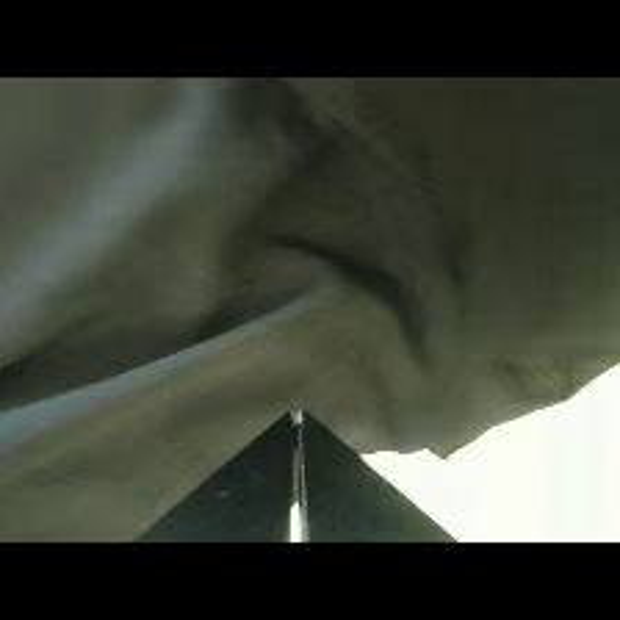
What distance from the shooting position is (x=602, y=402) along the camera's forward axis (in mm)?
277

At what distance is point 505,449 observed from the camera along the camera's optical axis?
26.6 cm

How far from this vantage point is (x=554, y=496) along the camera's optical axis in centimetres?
27.3

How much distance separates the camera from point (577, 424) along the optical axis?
10.78 inches

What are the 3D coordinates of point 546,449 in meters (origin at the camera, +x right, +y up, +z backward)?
(0.105, -0.052, -0.271)

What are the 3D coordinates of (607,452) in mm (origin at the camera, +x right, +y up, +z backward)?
(134, -55, -279)

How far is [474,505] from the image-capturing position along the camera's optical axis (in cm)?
26.4

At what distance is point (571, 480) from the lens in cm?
27.5

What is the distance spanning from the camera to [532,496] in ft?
0.887

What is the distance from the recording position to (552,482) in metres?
0.272

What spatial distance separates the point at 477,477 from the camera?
26.4cm
